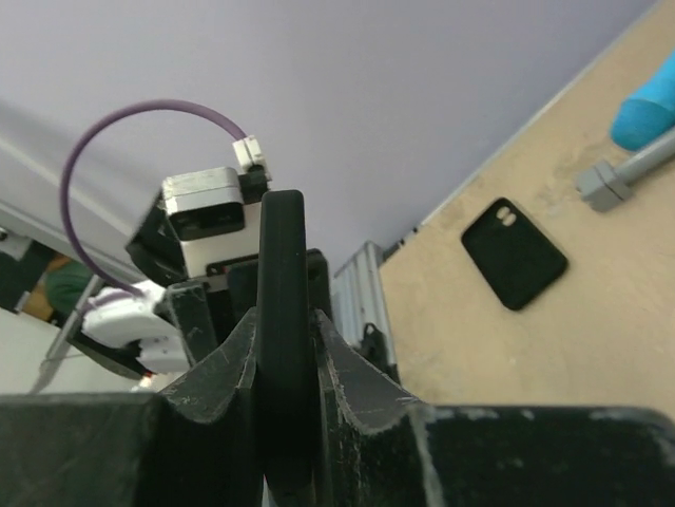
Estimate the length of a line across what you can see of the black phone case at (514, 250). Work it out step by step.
Physical size ≈ 7.6 cm
Edge pixels: (486, 279), (537, 228)
Size in pixels = √((537 − 486)² + (279 − 228)²) = 72 px
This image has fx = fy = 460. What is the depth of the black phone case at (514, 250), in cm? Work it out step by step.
Distance from the camera = focal length × physical size ÷ size in pixels = 460 × 7.6 ÷ 72 = 48.6 cm
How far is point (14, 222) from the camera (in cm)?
77.8
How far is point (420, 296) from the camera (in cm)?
61.3
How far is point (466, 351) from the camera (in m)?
0.496
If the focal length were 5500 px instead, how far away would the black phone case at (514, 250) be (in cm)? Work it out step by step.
Distance from the camera = focal length × physical size ÷ size in pixels = 5500 × 7.6 ÷ 72 = 580.6 cm
